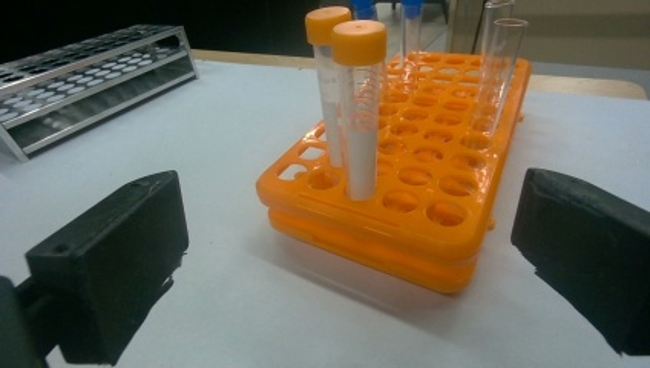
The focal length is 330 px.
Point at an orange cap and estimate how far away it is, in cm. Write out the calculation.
Location: (357, 34)
Edges: (331, 42), (385, 42)
Size in the image = 385 - 331 = 54 px
Actual size ≈ 2.0 cm
Depth = focal length × actual size / size in the image = 330 × 2.0 / 54 = 12.2 cm
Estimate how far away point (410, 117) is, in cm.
24.5
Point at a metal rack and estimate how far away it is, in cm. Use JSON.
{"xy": [71, 85], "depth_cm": 37.4}
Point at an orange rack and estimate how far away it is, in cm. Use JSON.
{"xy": [410, 232], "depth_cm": 15.3}
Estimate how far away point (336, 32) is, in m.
0.121
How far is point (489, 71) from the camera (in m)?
0.178
